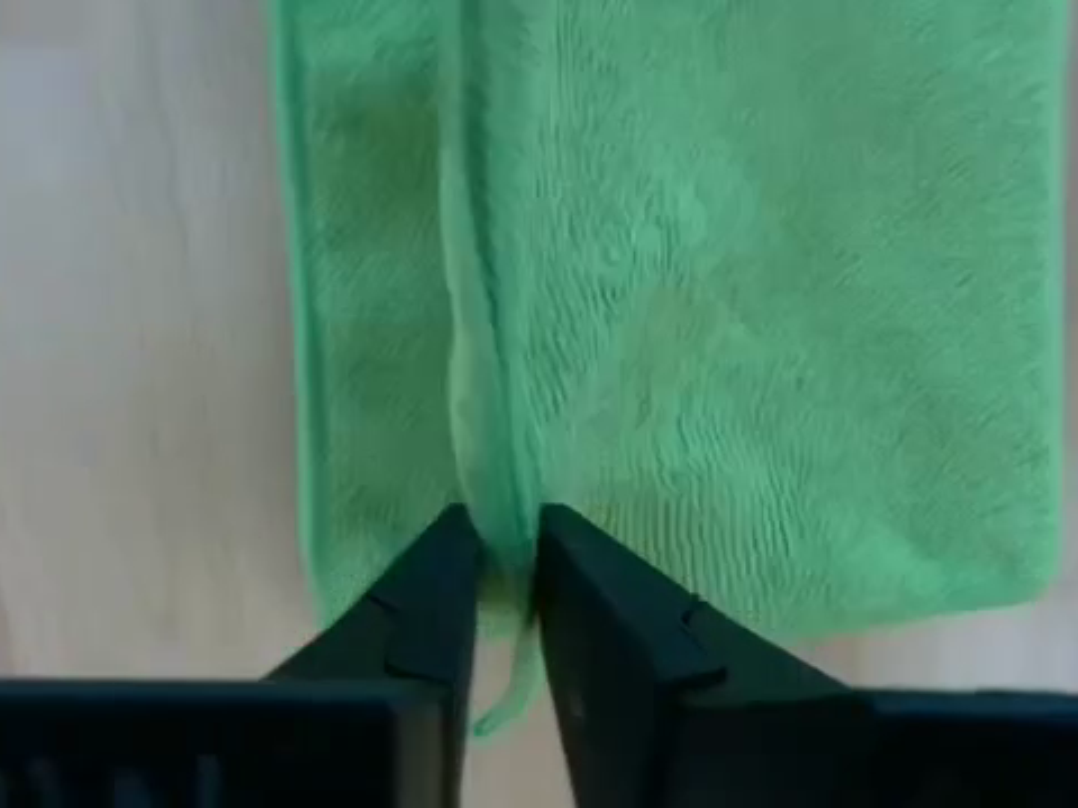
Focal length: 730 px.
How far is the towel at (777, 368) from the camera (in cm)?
14.5
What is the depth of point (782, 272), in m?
0.135
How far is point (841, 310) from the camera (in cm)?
13.7
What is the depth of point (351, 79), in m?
0.129
